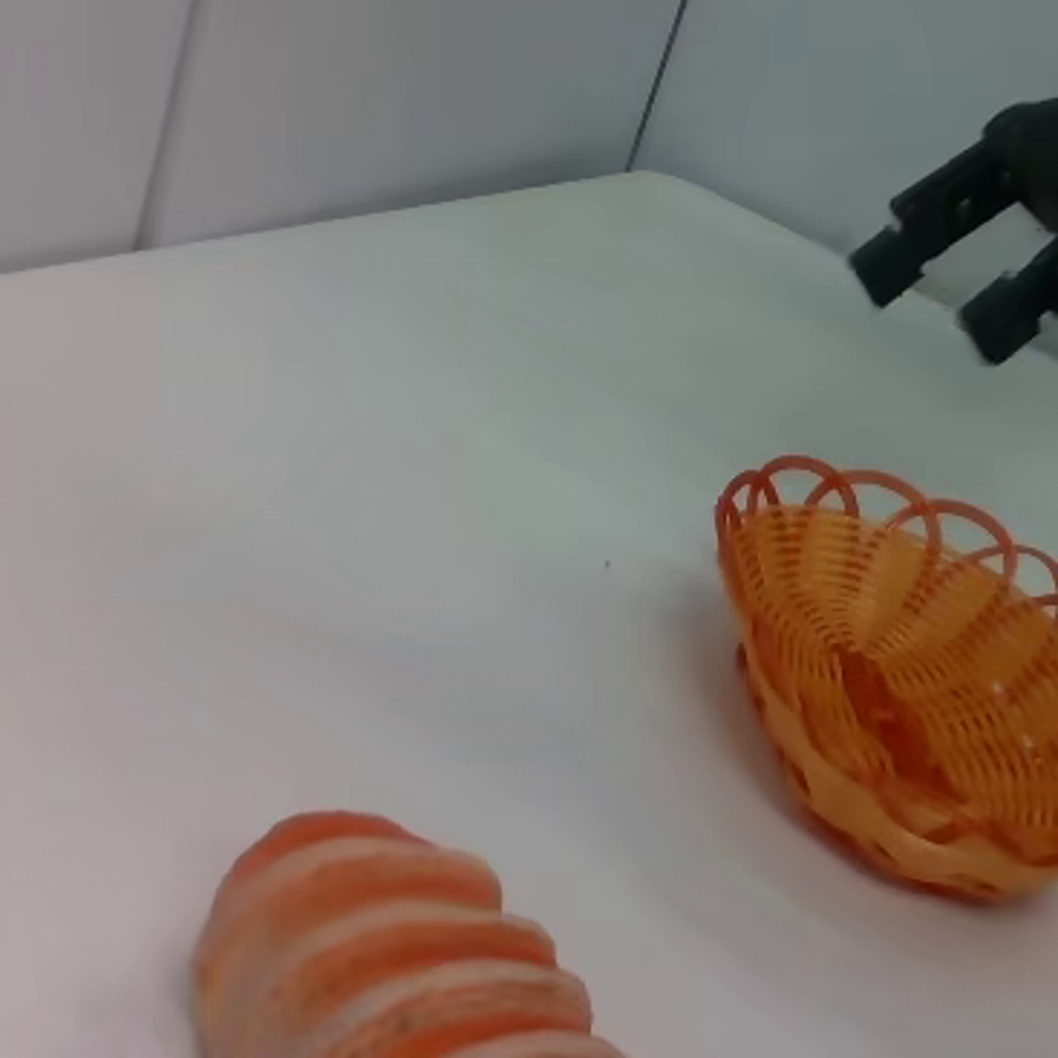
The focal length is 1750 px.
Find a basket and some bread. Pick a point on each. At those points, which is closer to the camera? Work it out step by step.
Basket: pixel (938, 670), depth ≈ 48.8 cm
Bread: pixel (393, 955), depth ≈ 30.1 cm
Depths: 30.1 < 48.8
Answer: bread
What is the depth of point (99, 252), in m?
0.61
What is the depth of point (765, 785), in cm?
45.3
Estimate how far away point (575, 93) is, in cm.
88.0
